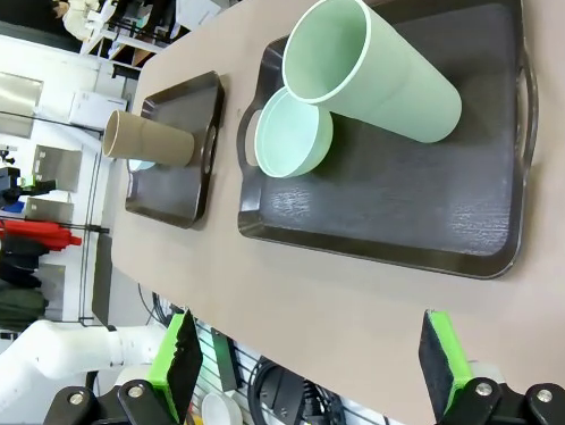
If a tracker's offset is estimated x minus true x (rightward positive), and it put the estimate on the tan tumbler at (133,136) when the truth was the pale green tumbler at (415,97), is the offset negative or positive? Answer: negative
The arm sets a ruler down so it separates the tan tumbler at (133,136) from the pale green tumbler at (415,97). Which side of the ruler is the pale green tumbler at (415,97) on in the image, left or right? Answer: right
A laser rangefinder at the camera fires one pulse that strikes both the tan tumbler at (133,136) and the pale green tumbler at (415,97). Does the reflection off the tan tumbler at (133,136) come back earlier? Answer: no
